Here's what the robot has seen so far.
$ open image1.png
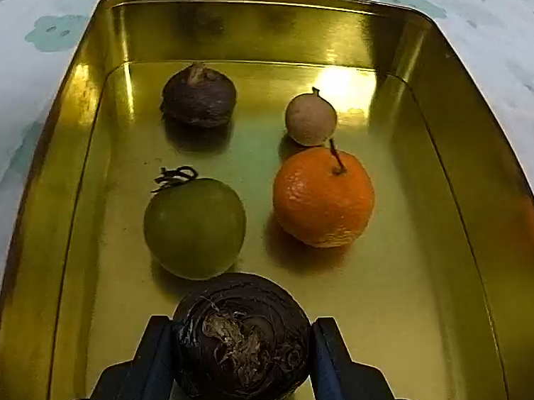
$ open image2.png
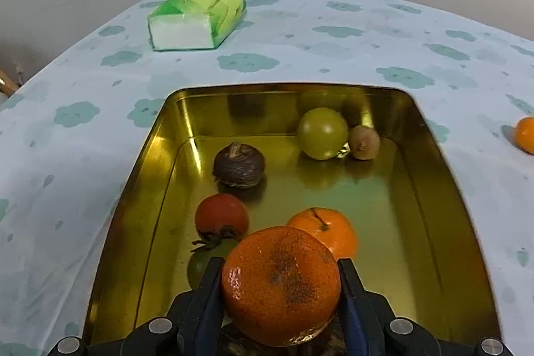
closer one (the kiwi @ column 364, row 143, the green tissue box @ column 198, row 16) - the kiwi
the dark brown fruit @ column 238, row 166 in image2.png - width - 3.5 cm
